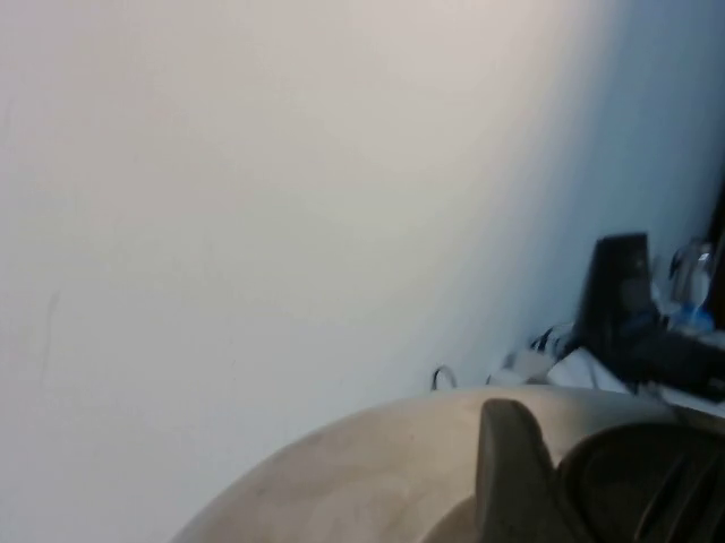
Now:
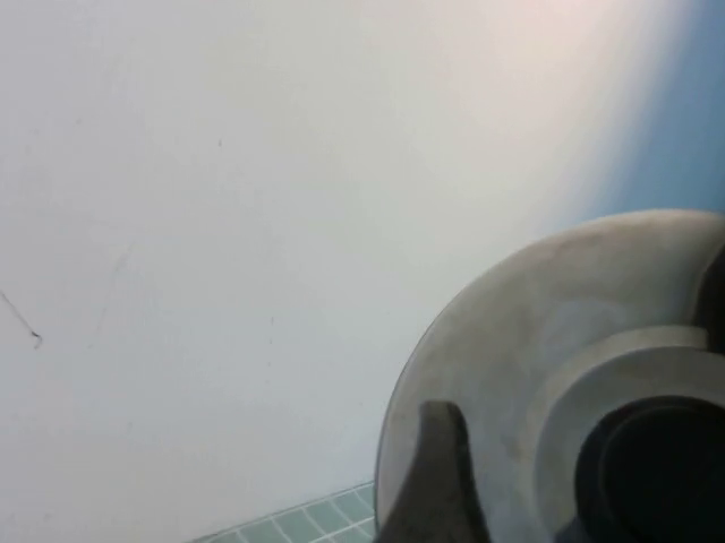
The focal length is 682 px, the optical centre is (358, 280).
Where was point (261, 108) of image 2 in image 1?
[173, 127]
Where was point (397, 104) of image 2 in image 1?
[314, 93]
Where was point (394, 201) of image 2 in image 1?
[335, 185]
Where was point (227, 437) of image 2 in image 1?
[217, 434]
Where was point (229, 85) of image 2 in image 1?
[135, 112]
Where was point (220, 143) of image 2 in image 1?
[140, 167]
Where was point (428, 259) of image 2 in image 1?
[385, 232]
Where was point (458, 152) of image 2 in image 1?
[392, 124]
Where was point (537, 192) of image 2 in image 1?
[488, 144]
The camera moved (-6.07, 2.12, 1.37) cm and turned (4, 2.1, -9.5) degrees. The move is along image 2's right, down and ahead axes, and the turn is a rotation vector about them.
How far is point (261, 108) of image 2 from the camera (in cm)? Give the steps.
Same point in image 1: (173, 127)
Lens distortion: small
Corrected for the turn = (173, 127) rotated by (-4, -2.1, 9.5) degrees = (173, 145)
Shift in x = 173 − 261 = -88 px
Pixels from centre = 173 − 358 = -185 px
Depth = (focal length × move right − pixels from centre × move ahead) / shift = (682 × (-6.07) − (-185) × 1.37) / (-88) = (-4139.74 − (-253.45)) / (-88) = -3886.29 / (-88) = 44.2 cm
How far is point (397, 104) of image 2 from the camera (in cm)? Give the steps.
Same point in image 1: (314, 93)
Lens distortion: small
Corrected for the turn = (314, 93) rotated by (-4, -2.1, 9.5) degrees = (317, 136)
Shift in x = 317 − 397 = -80 px
Pixels from centre = 317 − 358 = -41 px
Depth = (focal length × move right − pixels from centre × move ahead) / shift = (682 × (-6.07) − (-41) × 1.37) / (-80) = (-4139.74 − (-56.17)) / (-80) = -4083.57 / (-80) = 51.0 cm
